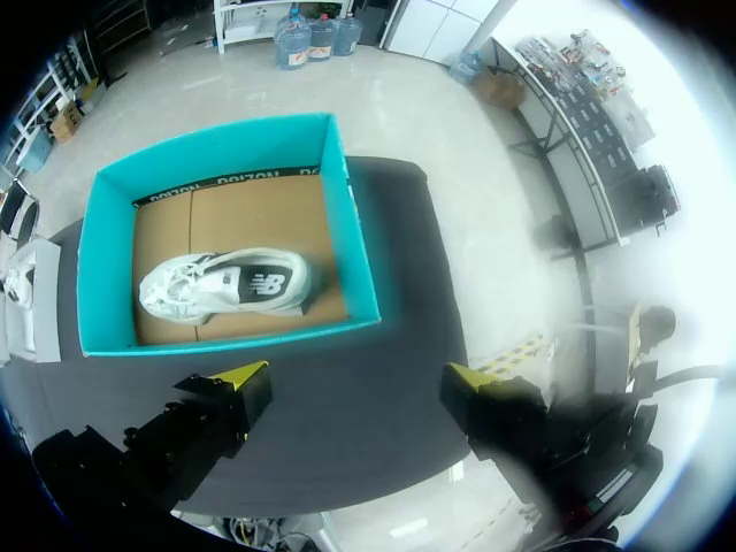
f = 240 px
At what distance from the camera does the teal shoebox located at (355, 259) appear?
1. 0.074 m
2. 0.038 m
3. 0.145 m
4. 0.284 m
4.
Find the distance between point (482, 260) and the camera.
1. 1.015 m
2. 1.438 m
2.
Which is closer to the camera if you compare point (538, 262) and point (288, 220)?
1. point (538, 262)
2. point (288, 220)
2.
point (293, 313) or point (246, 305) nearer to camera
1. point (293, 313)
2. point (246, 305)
2.
